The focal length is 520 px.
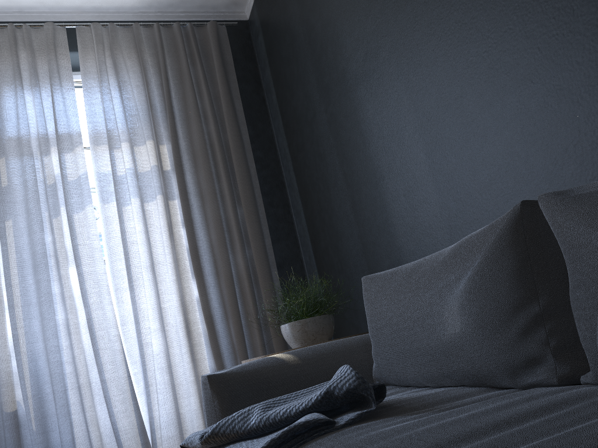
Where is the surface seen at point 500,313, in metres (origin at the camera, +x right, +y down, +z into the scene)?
(0.43, 0.17, 1.11)

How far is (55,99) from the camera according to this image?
2943 mm

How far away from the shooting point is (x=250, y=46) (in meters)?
3.67

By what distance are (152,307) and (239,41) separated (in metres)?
1.99

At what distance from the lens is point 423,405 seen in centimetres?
114

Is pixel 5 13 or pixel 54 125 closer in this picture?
pixel 54 125

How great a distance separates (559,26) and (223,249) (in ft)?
6.87

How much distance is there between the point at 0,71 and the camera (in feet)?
9.66

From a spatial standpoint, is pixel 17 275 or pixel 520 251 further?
pixel 17 275

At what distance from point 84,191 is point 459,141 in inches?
82.1

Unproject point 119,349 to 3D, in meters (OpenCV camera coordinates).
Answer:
(-0.93, 0.61, 2.69)

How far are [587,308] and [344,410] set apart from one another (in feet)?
1.99

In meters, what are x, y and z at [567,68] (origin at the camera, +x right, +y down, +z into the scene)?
(0.67, -0.41, 1.29)

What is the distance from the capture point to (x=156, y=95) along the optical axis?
3.17 meters

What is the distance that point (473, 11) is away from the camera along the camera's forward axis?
5.14ft

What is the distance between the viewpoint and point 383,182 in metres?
2.23

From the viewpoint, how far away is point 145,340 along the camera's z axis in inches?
107

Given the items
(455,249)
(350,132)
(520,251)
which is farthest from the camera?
(350,132)

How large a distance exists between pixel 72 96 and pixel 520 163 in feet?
8.45

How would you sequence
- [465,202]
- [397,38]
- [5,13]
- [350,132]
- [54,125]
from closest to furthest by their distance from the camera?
[465,202] < [397,38] < [350,132] < [54,125] < [5,13]

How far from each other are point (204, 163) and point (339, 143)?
0.92 metres

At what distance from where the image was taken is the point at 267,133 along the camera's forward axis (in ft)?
11.5

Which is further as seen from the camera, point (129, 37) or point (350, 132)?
point (129, 37)
